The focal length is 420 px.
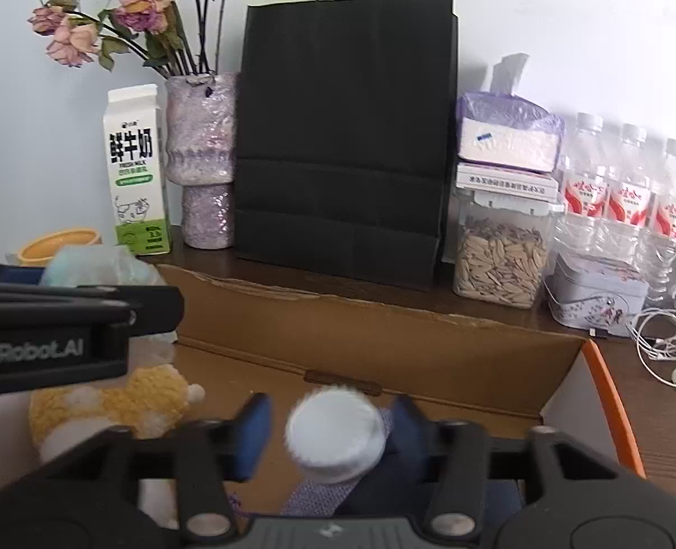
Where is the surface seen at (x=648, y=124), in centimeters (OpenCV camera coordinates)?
(39.3, -19.9, 39.4)

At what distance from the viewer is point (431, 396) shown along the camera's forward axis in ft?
0.919

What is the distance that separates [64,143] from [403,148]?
0.755m

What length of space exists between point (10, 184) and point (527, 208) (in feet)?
3.953

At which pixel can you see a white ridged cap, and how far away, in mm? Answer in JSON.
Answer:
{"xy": [334, 434], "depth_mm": 117}

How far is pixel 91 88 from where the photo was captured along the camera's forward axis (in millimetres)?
662

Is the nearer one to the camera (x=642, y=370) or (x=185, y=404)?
(x=185, y=404)

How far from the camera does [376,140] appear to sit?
42.6 centimetres

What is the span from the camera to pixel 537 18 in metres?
0.402

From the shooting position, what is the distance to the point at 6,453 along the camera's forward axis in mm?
169

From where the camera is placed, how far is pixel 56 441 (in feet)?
0.516

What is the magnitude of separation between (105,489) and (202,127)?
0.496 meters

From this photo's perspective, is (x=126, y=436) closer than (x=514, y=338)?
Yes

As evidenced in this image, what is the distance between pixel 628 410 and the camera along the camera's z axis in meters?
0.265

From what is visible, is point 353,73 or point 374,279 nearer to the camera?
point 353,73

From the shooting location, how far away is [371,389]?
0.285 m

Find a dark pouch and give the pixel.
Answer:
(387, 483)

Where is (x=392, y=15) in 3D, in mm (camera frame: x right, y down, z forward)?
(58, -274, 375)

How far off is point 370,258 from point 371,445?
362 mm
